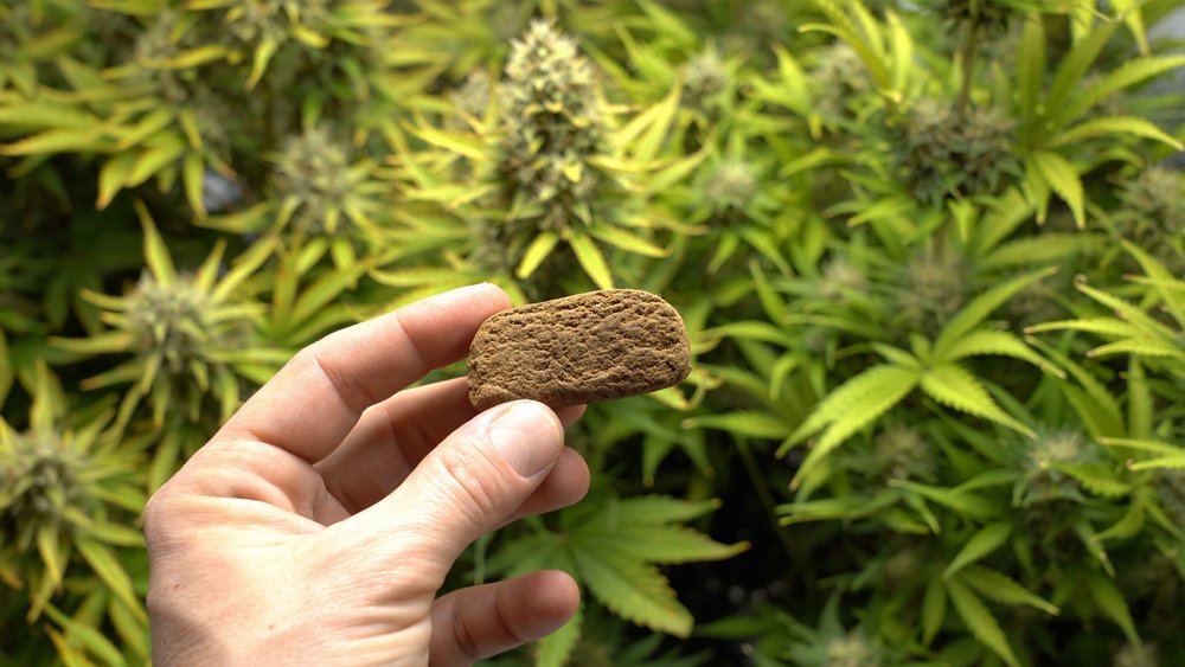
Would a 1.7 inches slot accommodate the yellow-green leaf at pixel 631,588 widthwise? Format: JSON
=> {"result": true}
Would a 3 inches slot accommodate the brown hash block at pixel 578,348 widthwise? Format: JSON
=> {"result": true}
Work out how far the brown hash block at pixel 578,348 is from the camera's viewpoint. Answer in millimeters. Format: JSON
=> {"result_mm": 423}
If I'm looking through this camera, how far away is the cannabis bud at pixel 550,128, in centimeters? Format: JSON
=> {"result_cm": 51.2}
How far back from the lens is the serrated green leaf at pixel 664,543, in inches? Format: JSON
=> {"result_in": 21.5}
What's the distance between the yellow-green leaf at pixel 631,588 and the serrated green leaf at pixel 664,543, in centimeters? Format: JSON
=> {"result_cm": 2.1}
